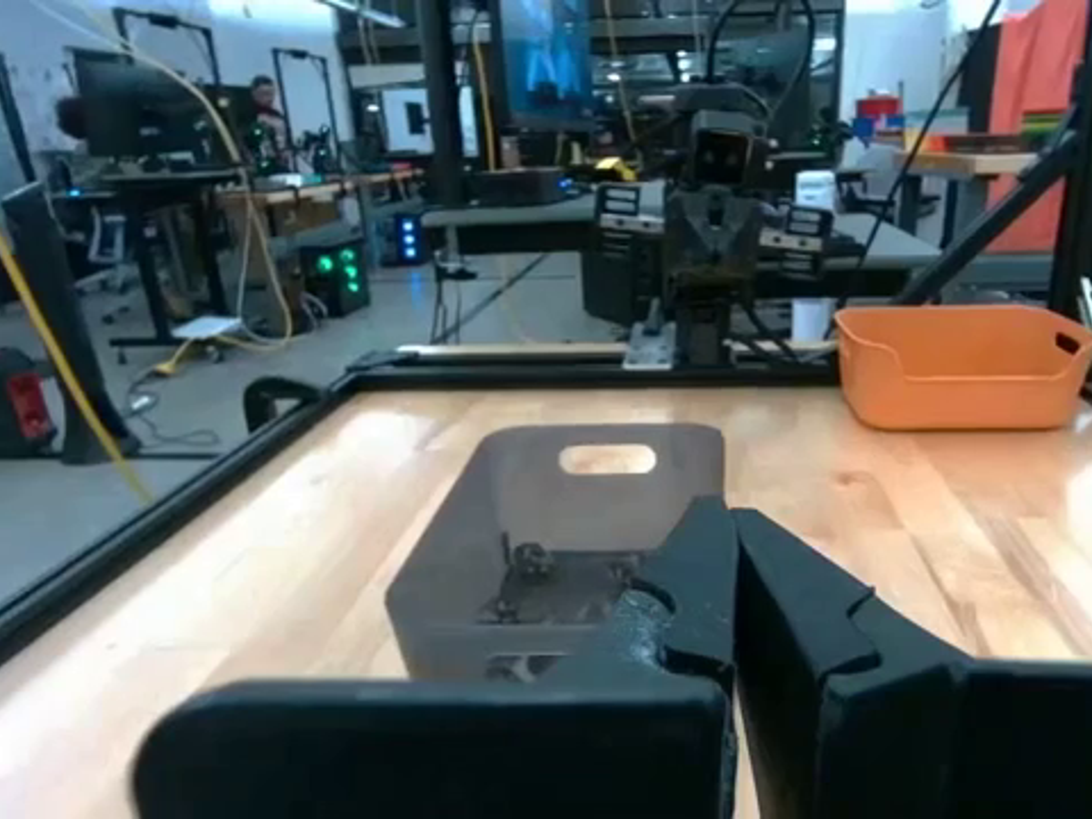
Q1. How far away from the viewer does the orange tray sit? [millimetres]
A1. 610

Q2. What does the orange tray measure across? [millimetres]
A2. 199

